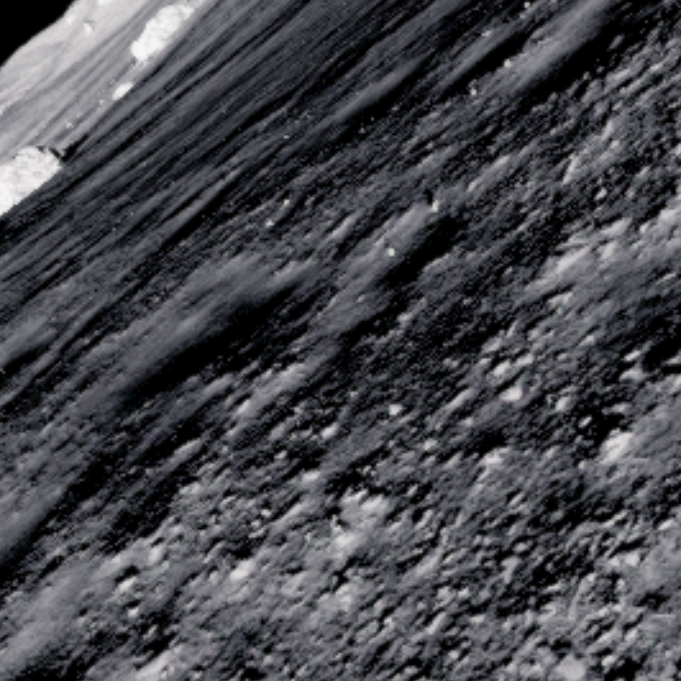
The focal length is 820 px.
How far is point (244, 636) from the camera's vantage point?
2420mm

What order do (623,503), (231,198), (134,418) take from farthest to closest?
(231,198)
(134,418)
(623,503)

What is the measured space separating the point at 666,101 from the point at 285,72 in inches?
340

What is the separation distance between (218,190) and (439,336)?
5.05 metres

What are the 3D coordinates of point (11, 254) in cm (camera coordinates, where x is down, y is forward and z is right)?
(-184, 1644, -690)

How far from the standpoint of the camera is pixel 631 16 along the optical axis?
3954 mm

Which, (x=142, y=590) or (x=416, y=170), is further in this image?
(x=416, y=170)

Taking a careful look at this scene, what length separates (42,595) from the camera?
3.48m

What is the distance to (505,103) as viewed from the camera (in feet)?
13.7

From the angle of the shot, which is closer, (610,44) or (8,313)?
(610,44)

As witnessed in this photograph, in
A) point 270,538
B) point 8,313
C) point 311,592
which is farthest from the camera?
point 8,313

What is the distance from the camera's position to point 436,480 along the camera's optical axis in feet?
7.71

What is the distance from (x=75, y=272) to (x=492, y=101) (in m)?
6.43

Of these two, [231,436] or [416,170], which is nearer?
[231,436]

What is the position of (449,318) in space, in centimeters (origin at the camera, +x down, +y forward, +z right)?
(-10, 295, 37)

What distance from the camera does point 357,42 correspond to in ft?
29.0

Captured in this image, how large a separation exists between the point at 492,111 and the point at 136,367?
100 inches

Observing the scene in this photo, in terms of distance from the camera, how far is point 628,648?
1659 mm

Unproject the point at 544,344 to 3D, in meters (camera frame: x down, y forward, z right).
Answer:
(-0.01, 2.49, 0.58)

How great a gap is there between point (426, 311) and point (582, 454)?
1.12 metres

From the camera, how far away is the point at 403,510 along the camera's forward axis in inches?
92.5

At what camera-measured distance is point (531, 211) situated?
3.14 m

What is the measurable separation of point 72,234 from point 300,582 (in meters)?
10.8
